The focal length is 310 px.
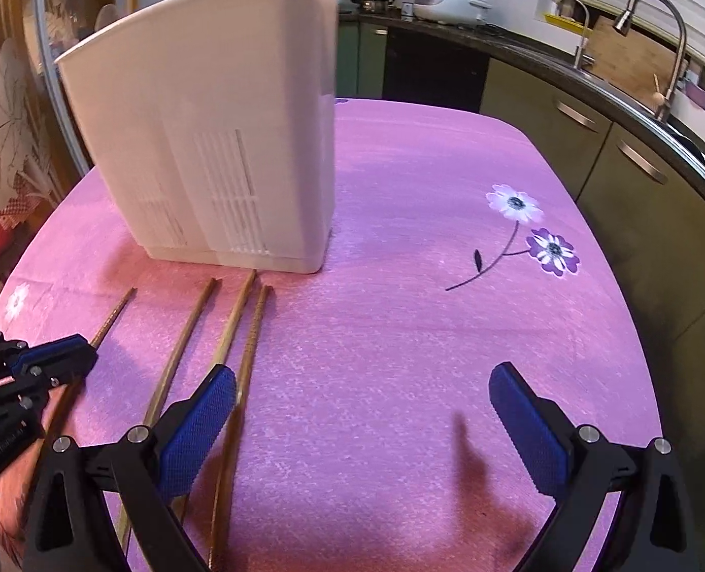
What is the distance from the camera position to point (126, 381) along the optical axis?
13.7 centimetres

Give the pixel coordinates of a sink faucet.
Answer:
(682, 38)

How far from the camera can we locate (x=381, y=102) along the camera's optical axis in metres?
0.371

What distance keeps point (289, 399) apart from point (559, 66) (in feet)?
2.962

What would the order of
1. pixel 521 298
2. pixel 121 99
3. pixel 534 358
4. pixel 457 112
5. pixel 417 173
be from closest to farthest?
pixel 121 99 → pixel 534 358 → pixel 521 298 → pixel 417 173 → pixel 457 112

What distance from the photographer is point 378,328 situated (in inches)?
6.49

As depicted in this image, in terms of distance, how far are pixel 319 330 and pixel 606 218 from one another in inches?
27.42

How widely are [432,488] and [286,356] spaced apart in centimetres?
9.6

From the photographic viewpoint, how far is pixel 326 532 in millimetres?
102

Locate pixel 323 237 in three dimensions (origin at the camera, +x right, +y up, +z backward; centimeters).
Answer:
(-1.6, 2.7, -17.0)

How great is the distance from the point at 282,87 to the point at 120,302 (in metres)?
0.173

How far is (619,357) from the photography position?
149mm

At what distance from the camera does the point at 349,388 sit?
145mm

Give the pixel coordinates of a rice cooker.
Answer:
(450, 1)

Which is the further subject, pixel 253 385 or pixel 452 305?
pixel 452 305

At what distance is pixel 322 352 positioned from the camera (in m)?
0.155

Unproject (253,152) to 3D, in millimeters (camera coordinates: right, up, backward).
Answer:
(-41, 55, -117)

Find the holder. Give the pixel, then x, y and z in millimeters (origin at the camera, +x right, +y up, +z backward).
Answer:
(220, 150), at (-57, 58, -117)

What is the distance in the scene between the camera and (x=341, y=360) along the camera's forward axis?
15.3cm

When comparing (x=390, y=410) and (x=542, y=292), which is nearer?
(x=390, y=410)
